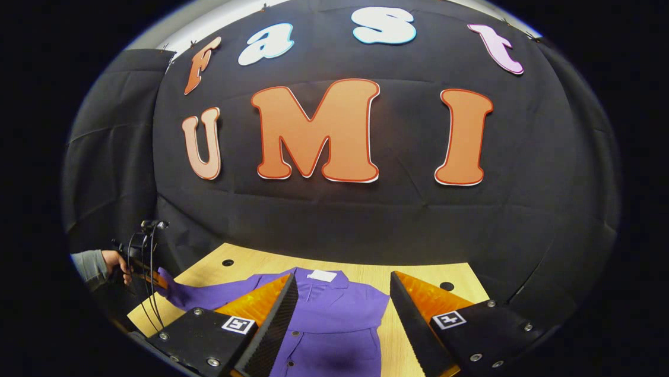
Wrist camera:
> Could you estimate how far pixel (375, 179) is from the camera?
482 millimeters
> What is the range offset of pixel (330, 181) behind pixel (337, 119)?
77 millimeters
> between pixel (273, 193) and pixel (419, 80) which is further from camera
pixel (273, 193)
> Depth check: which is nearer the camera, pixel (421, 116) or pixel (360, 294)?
pixel (421, 116)
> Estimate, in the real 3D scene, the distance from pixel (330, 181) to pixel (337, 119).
184 millimeters
